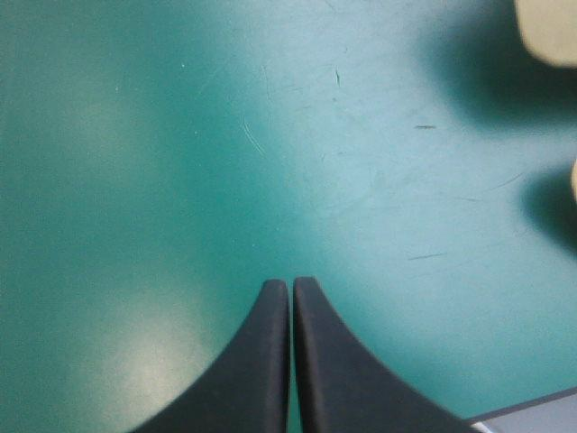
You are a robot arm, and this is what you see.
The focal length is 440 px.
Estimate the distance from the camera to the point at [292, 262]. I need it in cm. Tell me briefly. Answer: I'd say 21.2 cm.
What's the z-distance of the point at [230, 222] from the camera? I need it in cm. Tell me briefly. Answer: Maybe 22.0 cm.
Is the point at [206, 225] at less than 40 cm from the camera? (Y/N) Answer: Y
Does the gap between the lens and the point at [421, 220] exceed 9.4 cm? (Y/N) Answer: Y
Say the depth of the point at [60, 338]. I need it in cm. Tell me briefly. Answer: Depth: 21.8 cm.
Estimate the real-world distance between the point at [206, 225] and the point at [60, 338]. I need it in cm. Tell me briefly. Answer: About 8.8 cm apart.
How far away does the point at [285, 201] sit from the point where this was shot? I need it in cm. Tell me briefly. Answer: Estimated at 21.9 cm.
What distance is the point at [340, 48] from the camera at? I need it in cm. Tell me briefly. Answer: Its depth is about 23.4 cm.
